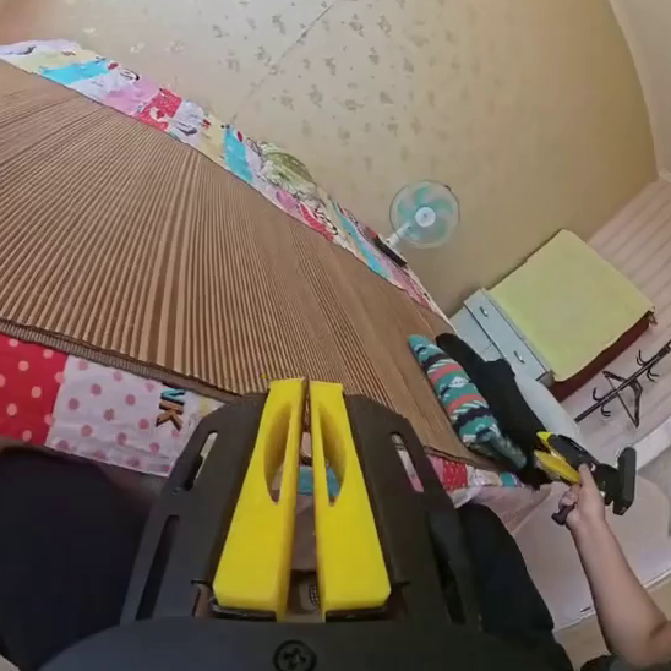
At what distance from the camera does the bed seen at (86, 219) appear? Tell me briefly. Close to 40.7 cm.
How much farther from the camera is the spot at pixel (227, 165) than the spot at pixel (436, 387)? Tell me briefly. 16.3 cm more distance.
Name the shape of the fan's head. Round
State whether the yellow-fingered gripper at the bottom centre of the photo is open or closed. The gripper is almost fully closed, with only a narrow gap between its fingers.
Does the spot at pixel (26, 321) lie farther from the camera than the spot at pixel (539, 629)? No
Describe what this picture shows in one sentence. A tilted wrist-camera view of a bedroom shows a bed with a brown striped mat over a colourful patchwork cover, a fan by a patterned wall, a small cabinet, and a person's hand holding another yellow-and-black gripper.
